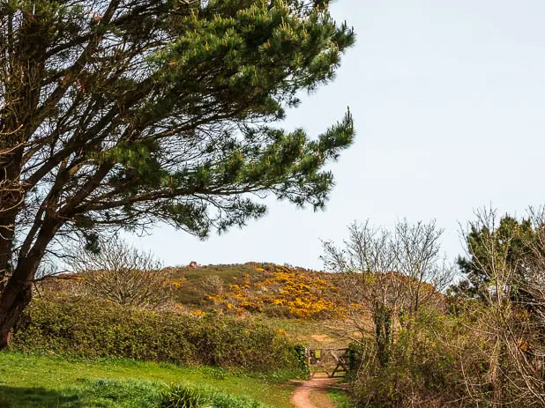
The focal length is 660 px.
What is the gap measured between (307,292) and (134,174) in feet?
147

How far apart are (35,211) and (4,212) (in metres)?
0.74

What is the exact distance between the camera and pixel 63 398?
14.0m

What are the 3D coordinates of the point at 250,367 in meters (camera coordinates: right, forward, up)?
(-1.02, 30.06, -7.44)

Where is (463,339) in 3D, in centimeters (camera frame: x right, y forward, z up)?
(634, 2153, -451)

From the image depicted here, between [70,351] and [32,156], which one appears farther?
[70,351]

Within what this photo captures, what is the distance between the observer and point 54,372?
66.5ft

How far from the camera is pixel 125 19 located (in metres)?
12.5

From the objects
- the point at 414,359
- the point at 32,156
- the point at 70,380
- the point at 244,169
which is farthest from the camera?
the point at 414,359

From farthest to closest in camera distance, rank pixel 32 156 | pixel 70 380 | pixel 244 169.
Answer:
pixel 70 380 → pixel 32 156 → pixel 244 169

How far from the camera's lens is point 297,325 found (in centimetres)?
4753

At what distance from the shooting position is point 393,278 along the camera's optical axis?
2690cm

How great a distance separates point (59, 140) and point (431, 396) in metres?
15.4

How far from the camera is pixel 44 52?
1175 centimetres

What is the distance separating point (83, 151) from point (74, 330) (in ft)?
49.2

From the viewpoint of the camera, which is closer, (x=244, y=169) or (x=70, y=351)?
(x=244, y=169)

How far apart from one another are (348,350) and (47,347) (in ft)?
42.6

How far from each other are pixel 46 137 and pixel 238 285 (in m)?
45.1

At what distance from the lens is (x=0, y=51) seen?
11.1 m

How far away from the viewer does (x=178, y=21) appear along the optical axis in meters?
12.5

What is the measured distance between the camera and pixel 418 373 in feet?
73.9

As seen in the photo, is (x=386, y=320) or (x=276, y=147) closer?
(x=276, y=147)

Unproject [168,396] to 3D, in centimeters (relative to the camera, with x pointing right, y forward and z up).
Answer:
(-206, 1325, -384)
